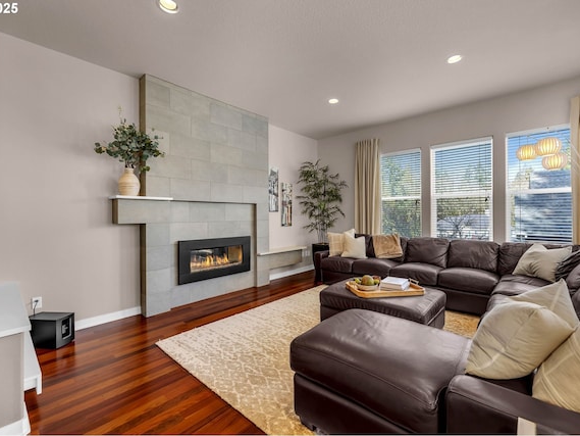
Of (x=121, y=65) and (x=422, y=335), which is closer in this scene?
(x=422, y=335)

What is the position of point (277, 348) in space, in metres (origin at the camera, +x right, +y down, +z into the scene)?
(-0.10, 1.13, 2.37)

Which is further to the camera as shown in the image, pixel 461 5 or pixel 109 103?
pixel 109 103

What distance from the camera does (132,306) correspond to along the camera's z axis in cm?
324

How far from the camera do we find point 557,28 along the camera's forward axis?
2327 millimetres

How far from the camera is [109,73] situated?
3.09 m

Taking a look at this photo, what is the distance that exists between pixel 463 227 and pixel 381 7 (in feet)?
11.2

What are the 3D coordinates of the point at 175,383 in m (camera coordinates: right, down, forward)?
(-0.79, 1.15, 1.93)

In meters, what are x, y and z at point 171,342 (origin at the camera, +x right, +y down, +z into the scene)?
(-1.08, 1.14, 2.53)

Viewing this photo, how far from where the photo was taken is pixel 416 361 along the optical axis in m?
1.26

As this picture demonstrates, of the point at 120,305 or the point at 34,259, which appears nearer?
the point at 34,259

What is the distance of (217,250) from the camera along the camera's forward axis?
404 centimetres

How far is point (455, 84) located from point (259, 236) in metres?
3.45

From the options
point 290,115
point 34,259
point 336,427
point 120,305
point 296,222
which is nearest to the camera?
point 336,427

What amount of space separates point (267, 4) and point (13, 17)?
209 centimetres

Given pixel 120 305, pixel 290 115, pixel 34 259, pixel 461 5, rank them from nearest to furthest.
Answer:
pixel 461 5
pixel 34 259
pixel 120 305
pixel 290 115

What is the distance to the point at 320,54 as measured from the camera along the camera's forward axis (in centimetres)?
276

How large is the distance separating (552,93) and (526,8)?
195 centimetres

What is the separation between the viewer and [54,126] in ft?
8.99

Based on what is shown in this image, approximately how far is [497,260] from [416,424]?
123 inches

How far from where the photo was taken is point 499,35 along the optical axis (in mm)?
2413

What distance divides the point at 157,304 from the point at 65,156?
1835 mm

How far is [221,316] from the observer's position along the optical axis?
125 inches
